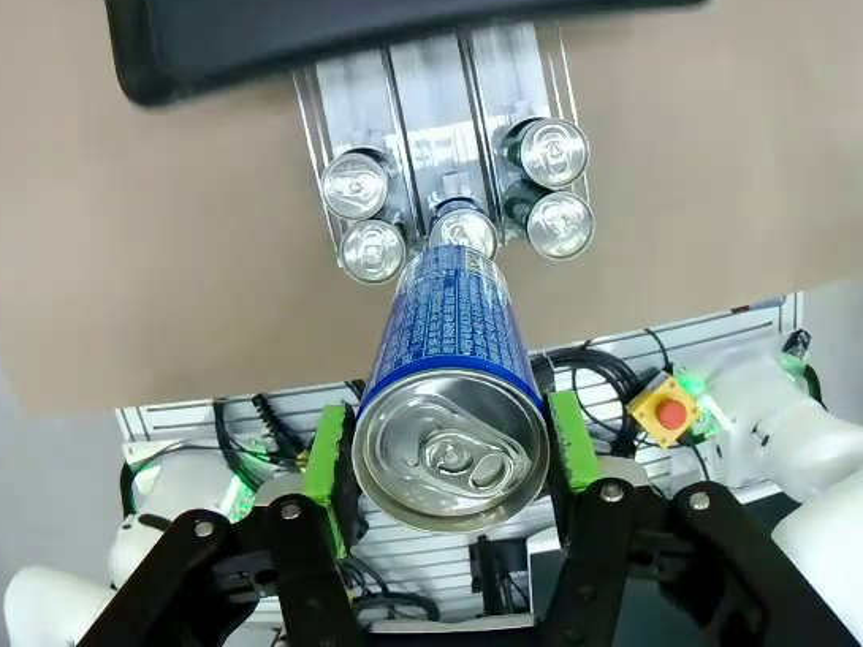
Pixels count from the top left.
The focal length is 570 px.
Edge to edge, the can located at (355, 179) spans 2.0 inches.
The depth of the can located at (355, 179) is 17.0 inches.
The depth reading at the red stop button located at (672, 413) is 25.6 inches.
